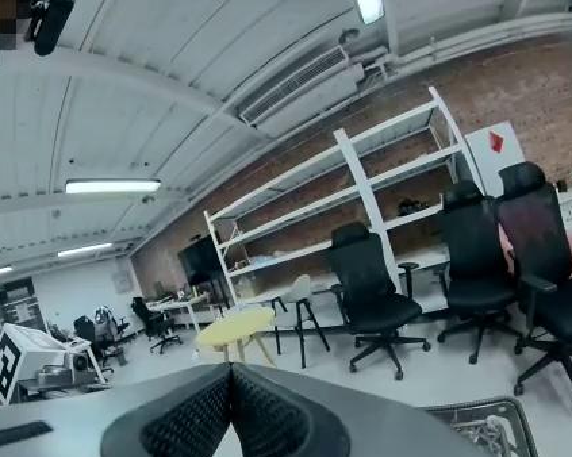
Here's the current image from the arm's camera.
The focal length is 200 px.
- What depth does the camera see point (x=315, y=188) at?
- It's about 262 cm away.
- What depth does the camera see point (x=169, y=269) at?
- It's about 405 cm away.
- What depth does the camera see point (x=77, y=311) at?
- It's about 286 cm away.
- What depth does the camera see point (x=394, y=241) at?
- It's about 227 cm away.
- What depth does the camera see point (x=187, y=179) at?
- It's about 326 cm away.
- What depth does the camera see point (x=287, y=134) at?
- It's about 262 cm away.
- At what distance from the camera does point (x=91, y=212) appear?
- The depth is 248 cm.
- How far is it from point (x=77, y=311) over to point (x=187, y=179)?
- That's roughly 410 cm.
